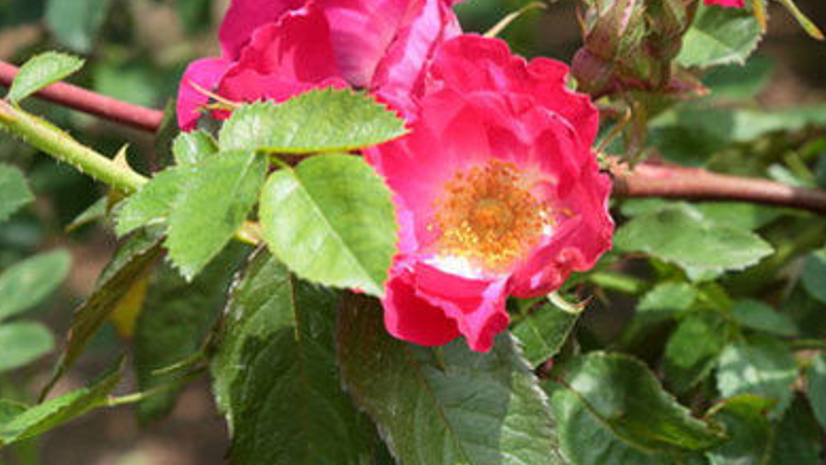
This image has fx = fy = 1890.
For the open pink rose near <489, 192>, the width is 49 mm.
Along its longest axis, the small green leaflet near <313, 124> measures 33 mm.
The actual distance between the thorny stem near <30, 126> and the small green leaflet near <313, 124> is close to 57 mm.
